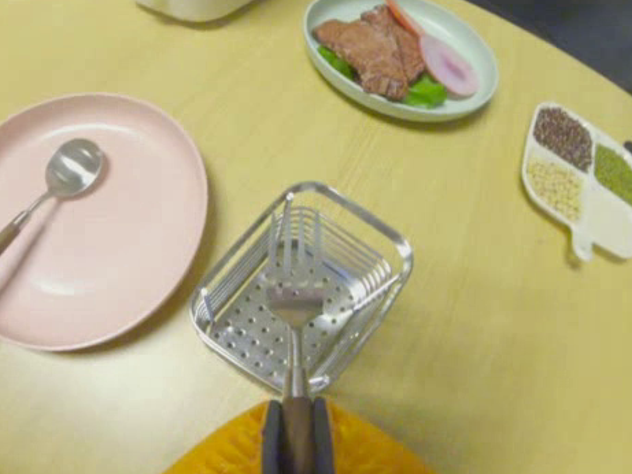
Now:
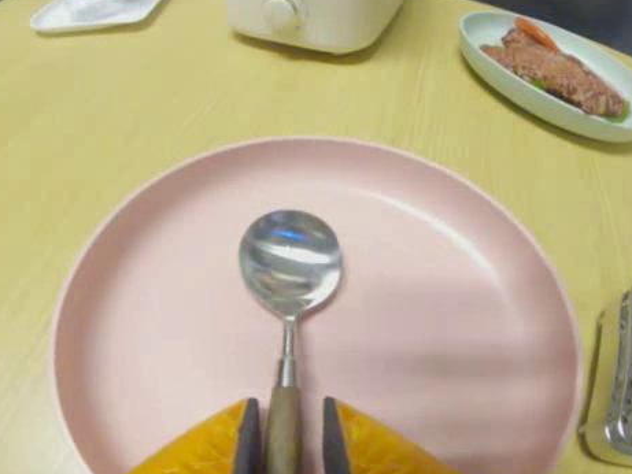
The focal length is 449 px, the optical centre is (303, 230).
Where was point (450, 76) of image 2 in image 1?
[286, 44]
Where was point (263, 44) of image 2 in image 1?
[148, 10]
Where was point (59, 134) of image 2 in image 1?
out of view
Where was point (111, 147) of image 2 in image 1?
[19, 88]
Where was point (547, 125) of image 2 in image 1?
[343, 96]
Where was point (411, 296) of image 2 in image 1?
[129, 205]
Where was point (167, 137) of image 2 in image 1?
[52, 84]
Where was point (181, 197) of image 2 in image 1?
[29, 130]
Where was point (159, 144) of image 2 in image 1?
[45, 89]
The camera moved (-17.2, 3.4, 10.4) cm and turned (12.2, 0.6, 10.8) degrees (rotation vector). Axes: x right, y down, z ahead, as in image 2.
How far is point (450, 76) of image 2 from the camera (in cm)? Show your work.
In image 1: (286, 44)
Lens distortion: too large to triangulate
Depth by eye: about 33.5 cm
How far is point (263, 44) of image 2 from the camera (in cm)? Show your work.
In image 1: (148, 10)
Lens distortion: too large to triangulate
Depth by eye: about 34.8 cm
